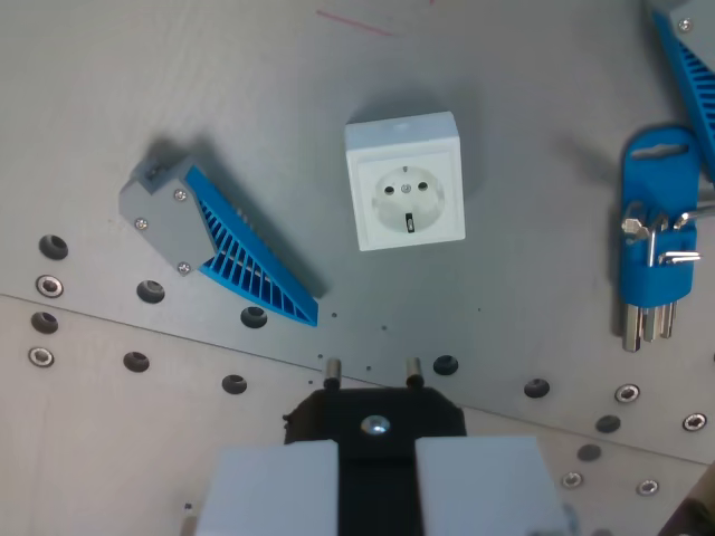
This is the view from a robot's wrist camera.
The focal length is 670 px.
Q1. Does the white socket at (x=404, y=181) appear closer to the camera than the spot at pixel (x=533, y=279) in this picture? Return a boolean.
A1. true

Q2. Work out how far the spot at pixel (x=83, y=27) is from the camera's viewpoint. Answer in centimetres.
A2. I'd estimate 37.8 cm.

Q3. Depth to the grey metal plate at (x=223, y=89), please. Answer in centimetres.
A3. Roughly 39.2 cm from the viewpoint.

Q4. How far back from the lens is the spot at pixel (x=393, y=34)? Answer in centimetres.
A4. About 37.7 cm.

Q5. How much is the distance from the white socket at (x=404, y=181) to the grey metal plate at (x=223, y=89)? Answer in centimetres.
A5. ~11.6 cm

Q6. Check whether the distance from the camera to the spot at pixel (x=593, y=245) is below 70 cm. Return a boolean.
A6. true

